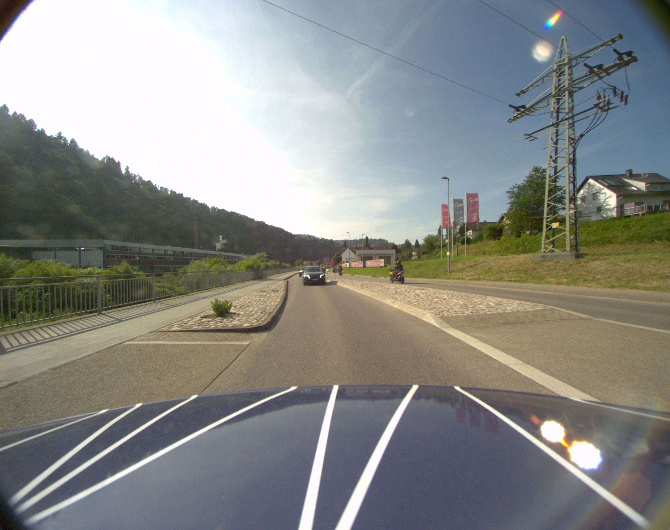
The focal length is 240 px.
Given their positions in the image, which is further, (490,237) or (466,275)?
(490,237)

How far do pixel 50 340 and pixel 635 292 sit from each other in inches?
720

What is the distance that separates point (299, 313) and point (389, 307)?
3.31 m

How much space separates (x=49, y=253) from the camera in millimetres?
62690

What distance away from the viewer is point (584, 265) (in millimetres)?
12387

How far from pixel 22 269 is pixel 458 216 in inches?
2188

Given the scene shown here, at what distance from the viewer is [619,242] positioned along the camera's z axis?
26596 mm

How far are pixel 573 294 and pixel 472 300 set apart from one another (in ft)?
16.4

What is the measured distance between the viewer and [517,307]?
22.6 ft

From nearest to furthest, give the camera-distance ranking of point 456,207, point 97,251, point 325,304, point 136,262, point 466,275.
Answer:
point 325,304 < point 466,275 < point 456,207 < point 97,251 < point 136,262

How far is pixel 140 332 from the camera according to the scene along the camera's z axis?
234 inches

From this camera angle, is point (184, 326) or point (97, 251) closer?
point (184, 326)

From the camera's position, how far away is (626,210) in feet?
126

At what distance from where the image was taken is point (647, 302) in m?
7.51

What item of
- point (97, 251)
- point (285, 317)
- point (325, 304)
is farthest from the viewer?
point (97, 251)

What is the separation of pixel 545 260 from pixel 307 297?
47.3 ft

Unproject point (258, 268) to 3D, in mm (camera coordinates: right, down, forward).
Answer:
(-9263, 81, 28174)

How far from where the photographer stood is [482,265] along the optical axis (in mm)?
18027

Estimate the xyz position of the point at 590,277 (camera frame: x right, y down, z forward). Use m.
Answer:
(12.31, 0.50, 11.38)

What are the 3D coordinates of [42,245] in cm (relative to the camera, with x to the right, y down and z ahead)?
(-7800, -595, 6242)

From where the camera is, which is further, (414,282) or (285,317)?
(414,282)

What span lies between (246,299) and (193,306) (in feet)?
8.53

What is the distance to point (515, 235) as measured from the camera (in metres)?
51.7
